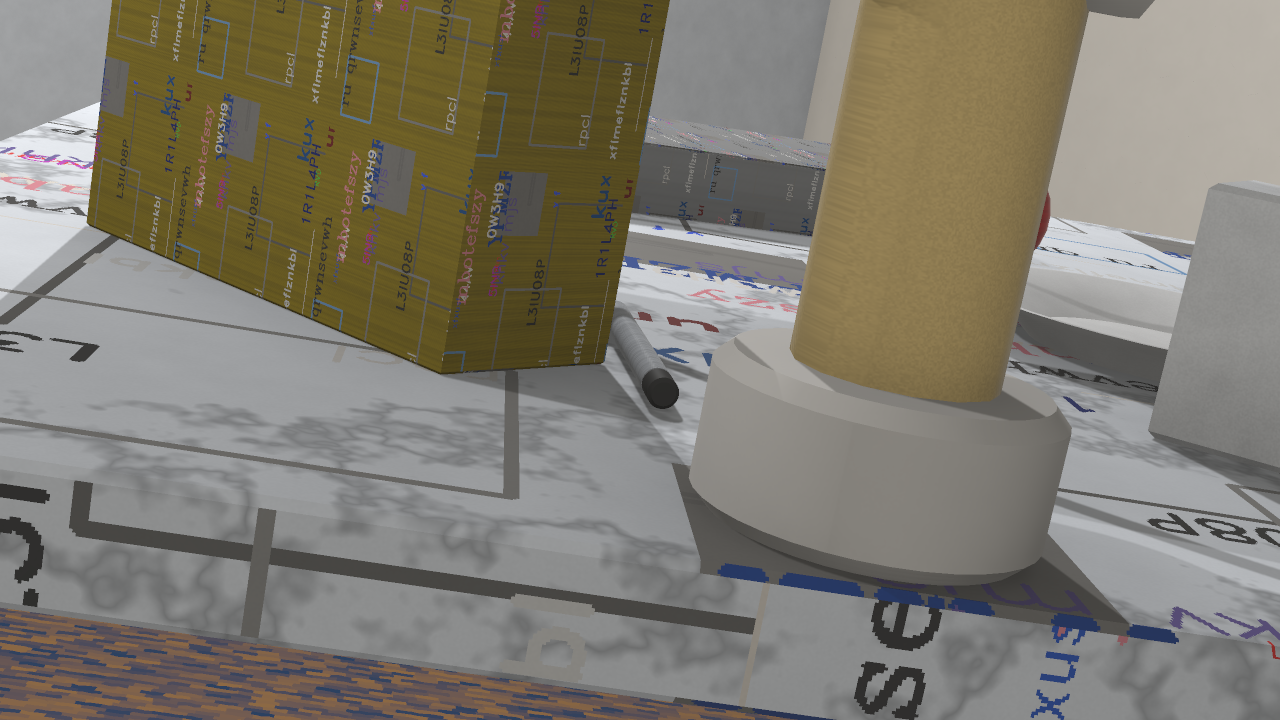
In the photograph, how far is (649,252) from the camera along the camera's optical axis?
707 millimetres

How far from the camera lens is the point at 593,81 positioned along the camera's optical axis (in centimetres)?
46.4

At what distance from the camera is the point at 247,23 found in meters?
0.499

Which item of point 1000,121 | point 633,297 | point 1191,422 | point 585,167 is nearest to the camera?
point 1000,121

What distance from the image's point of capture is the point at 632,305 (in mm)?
592

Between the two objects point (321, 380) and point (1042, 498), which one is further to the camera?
point (321, 380)

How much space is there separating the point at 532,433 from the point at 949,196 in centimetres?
11.7

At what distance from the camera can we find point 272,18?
0.492m

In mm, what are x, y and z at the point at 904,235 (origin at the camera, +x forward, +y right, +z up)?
(356, 53, 25)

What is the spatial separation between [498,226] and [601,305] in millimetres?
49

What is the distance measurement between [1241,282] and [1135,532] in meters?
0.124

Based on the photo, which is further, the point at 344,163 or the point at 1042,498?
the point at 344,163

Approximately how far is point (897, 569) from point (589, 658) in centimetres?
6.3

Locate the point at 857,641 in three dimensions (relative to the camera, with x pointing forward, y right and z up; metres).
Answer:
(0.352, 0.043, -0.055)

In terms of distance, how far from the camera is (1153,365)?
2.045 ft

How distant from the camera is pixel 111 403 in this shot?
379 millimetres

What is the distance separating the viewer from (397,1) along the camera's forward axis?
0.457m

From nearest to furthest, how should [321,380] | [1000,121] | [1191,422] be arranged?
[1000,121] → [321,380] → [1191,422]

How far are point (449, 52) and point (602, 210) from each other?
0.063 m

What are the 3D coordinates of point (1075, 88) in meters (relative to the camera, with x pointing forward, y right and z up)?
(3.773, 0.917, 0.571)

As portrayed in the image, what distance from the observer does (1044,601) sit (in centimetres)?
36.2

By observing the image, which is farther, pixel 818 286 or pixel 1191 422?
pixel 1191 422

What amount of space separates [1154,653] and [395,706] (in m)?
1.785
